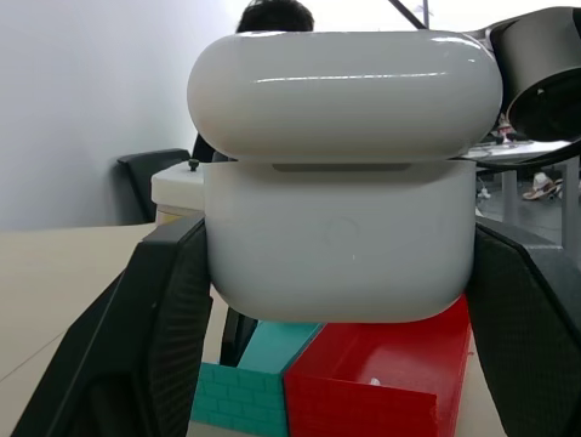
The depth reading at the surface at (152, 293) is seven centimetres.
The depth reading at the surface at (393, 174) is eight centimetres.
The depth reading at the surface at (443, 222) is eight centimetres.
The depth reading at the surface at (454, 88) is seven centimetres.
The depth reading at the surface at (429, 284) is eight centimetres.
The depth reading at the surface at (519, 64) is thirty centimetres.
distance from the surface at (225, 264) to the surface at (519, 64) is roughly twenty-nine centimetres
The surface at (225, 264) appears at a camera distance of nine centimetres.
